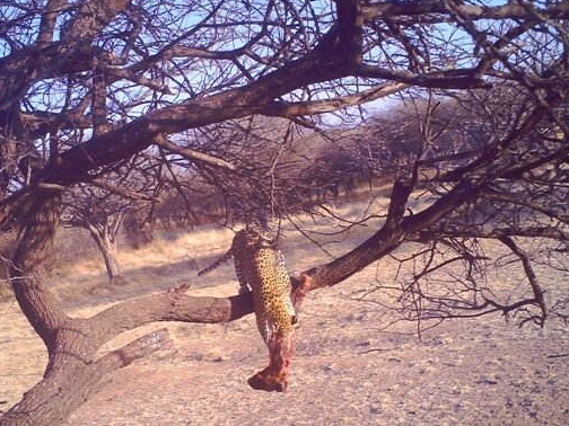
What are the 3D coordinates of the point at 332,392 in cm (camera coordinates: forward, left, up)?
(976, -74, -278)

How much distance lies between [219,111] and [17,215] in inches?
68.2

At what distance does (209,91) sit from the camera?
5.15 metres

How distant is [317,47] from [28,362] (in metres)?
13.0

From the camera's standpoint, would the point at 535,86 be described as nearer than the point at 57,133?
Yes

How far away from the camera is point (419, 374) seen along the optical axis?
9.85m

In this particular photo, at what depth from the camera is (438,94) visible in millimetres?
5094

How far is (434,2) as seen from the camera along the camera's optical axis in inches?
127

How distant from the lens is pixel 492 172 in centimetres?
387

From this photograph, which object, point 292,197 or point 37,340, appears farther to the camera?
point 37,340

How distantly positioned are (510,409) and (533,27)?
5936mm

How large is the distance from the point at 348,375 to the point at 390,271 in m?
7.25

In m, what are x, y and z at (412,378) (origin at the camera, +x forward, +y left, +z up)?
(9.77, -1.98, -2.56)

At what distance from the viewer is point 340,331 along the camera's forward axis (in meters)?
13.3

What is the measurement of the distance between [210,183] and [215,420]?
5.27 meters

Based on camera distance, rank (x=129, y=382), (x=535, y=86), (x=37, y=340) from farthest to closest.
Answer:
(x=37, y=340), (x=129, y=382), (x=535, y=86)

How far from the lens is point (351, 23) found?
11.0 ft

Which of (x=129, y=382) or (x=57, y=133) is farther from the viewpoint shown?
(x=129, y=382)

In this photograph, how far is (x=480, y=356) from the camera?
10117 millimetres

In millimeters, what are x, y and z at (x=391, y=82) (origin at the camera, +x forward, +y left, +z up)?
(4532, -760, 928)

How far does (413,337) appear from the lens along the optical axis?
12.2 m

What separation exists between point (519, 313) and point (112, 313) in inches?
369

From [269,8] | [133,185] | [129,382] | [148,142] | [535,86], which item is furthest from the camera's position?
[129,382]
